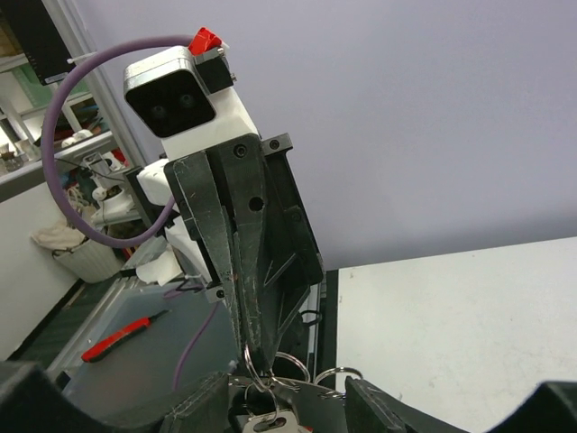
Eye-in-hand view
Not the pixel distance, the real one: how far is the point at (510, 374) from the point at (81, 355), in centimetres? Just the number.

77.4

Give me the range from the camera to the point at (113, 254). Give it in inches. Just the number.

92.3

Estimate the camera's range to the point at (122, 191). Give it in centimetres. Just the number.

127.8

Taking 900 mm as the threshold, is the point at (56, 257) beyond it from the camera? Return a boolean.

true

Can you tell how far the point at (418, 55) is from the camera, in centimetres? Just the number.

57.6

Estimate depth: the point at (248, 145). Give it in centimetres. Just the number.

18.9

